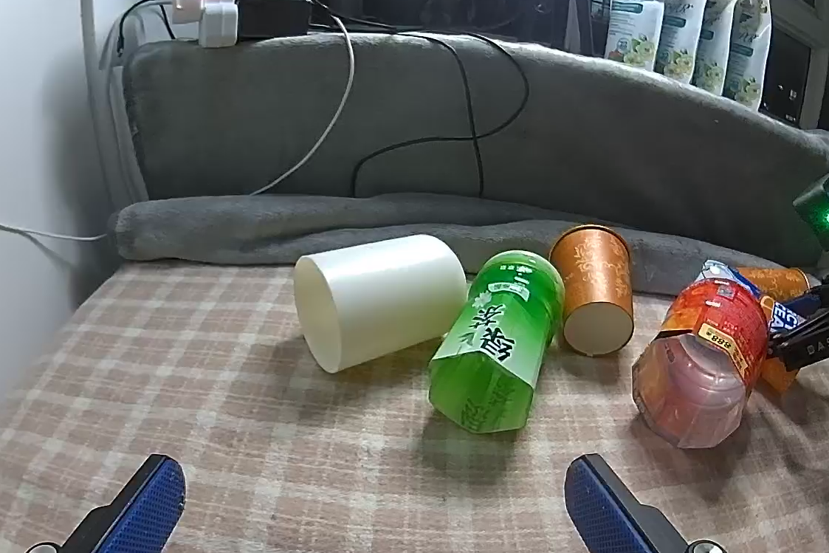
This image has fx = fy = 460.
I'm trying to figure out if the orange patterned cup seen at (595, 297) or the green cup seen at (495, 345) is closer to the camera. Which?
green cup
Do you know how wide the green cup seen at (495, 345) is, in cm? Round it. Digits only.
5
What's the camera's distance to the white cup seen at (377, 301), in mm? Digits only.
257
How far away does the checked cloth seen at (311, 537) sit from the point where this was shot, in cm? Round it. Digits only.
19
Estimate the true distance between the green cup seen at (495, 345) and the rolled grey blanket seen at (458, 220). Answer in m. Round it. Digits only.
0.19
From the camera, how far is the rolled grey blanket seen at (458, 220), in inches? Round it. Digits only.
15
